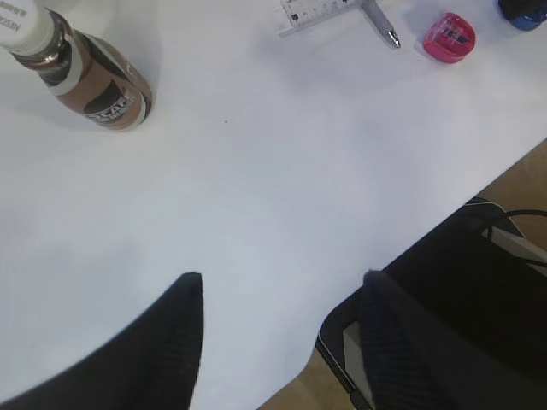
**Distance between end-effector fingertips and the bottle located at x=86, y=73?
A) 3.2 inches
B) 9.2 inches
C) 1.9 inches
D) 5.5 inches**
B

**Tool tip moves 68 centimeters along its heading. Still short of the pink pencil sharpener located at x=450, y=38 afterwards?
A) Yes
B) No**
B

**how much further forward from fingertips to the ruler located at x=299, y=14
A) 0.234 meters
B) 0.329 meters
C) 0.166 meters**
B

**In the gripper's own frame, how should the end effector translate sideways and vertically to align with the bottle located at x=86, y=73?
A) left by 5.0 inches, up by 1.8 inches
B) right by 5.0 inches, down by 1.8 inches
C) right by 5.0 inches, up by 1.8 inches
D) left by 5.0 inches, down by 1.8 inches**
A

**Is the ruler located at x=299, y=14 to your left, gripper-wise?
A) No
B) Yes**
A

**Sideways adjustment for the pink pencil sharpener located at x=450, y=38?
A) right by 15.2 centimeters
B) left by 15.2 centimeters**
A

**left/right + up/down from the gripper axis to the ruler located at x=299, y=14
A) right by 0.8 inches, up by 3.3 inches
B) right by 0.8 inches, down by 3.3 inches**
A

